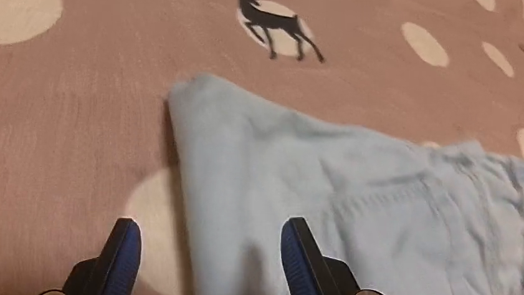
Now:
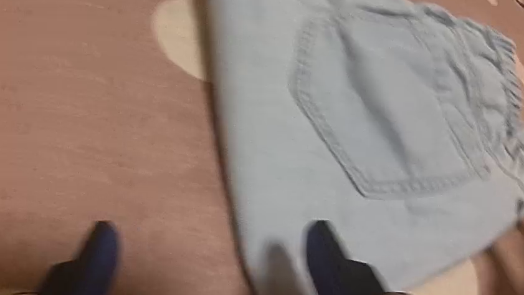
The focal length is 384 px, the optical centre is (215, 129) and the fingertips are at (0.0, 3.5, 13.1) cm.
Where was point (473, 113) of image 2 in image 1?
[487, 277]
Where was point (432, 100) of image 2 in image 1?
[444, 282]
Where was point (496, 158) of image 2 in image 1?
out of view
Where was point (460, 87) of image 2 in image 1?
[476, 253]
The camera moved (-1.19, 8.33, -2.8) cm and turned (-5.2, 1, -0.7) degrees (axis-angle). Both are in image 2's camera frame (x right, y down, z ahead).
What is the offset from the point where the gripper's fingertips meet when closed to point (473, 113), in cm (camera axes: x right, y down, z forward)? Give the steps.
Match in image 1: (487, 277)
Lens distortion: too large to triangulate
Estimated depth ≈ 20.3 cm
Right of the camera ≈ 16.3 cm
Down from the camera ≈ -1.0 cm
Offset = (right, down, depth) - fingertips = (16.3, -1.0, 20.3) - (0.0, 3.5, 13.1) = (16.3, -4.5, 7.2) cm
Between the fingers? no
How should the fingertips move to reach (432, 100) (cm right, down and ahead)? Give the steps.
Match in image 1: (444, 282)
Lens distortion: too large to triangulate
Estimated depth ≈ 19.3 cm
Right of the camera ≈ 12.3 cm
Down from the camera ≈ -1.6 cm
Offset = (right, down, depth) - fingertips = (12.3, -1.6, 19.3) - (0.0, 3.5, 13.1) = (12.3, -5.1, 6.2) cm
Between the fingers? no
